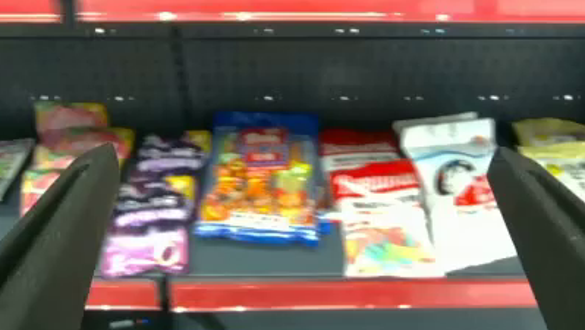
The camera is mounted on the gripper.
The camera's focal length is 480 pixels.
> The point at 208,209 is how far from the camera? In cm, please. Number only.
64.0
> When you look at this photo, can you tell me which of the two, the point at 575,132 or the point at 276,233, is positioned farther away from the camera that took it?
point at 575,132
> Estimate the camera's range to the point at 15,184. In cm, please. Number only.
70.8
